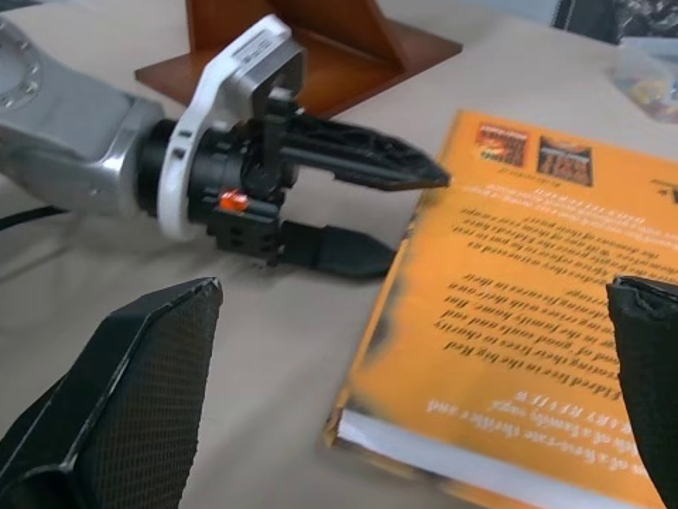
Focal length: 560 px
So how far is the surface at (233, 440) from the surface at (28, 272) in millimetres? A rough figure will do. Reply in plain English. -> It's about 156 mm.
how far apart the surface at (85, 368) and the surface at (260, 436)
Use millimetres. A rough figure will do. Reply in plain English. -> 184 mm or so.
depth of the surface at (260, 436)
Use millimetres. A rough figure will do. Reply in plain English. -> I'd say 242 mm.
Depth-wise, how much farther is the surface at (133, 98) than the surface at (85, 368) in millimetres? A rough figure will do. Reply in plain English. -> The surface at (133, 98) sits 203 mm further back.
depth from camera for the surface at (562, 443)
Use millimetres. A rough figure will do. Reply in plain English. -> 197 mm or so.
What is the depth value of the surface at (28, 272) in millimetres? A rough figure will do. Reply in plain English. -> Estimated at 305 mm.
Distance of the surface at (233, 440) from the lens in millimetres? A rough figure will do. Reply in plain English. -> Depth: 239 mm.
